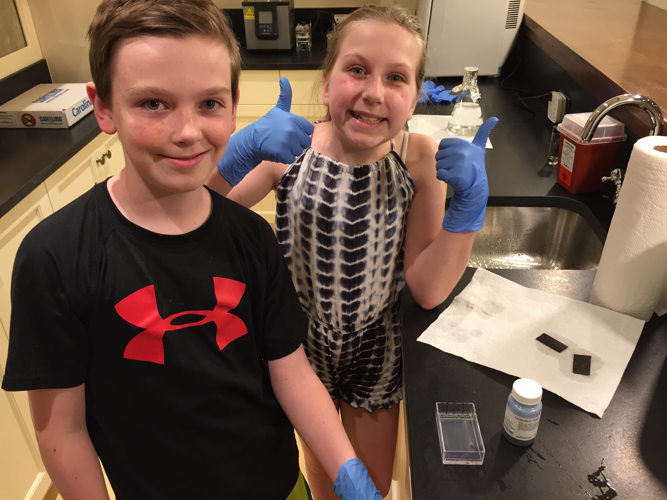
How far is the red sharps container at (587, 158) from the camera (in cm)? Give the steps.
Edge pixels: (588, 112), (588, 192)
Actual size ≈ 22.4 cm
Size in pixels = 192 − 112 = 80 px
Focal length ≈ 510 px
Depth = focal length × actual size / size in pixels = 510 × 22.4 / 80 = 142.8 cm
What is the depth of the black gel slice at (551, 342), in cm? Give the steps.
Edge pixels: (539, 336), (564, 349)
Actual size ≈ 5.3 cm
Size in pixels = √((564 − 539)² + (349 − 336)²) = 28 px
Depth = focal length × actual size / size in pixels = 510 × 5.3 / 28 = 96.5 cm
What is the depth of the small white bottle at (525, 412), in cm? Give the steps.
Edge pixels: (529, 379), (516, 445)
Actual size ≈ 10.0 cm
Size in pixels = √((529 − 516)² + (445 − 379)²) = 67 px
Depth = focal length × actual size / size in pixels = 510 × 10.0 / 67 = 76.1 cm
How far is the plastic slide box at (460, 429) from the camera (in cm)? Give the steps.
Edge pixels: (456, 402), (465, 464)
Actual size ≈ 9.5 cm
Size in pixels = √((465 − 456)² + (464 − 402)²) = 63 px
Depth = focal length × actual size / size in pixels = 510 × 9.5 / 63 = 76.9 cm
